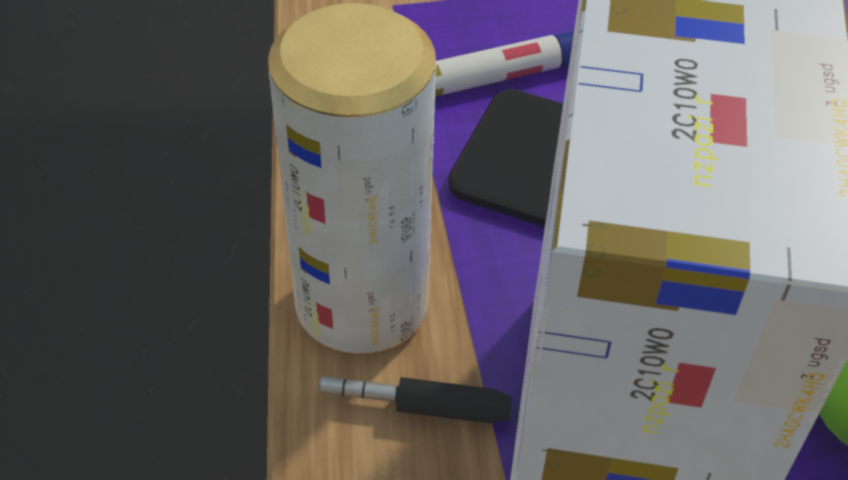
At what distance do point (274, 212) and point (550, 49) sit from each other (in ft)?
0.513

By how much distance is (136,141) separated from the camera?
1861 mm

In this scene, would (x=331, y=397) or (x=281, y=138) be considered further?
(x=331, y=397)

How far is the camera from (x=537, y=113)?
0.524 m

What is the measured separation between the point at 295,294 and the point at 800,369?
0.251 meters

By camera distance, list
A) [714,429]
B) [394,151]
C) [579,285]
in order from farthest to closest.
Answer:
[394,151] → [714,429] → [579,285]

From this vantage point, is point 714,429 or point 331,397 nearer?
point 714,429

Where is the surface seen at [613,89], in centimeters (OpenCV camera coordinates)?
(3.9, -3.1, 23.4)

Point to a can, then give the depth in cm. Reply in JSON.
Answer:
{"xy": [356, 171], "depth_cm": 36.4}

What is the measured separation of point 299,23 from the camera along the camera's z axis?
1.202 feet

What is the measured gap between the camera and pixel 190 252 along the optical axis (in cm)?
171.0

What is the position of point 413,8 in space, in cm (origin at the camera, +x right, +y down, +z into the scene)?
(-0.5, -11.9, 58.6)

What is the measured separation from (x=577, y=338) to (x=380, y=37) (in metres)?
0.168

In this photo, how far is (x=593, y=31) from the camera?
0.246 m

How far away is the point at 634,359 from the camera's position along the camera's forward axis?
0.742ft

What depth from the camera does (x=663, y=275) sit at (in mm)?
206

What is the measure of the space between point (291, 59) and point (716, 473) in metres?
0.183

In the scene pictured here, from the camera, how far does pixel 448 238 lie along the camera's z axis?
0.485 meters
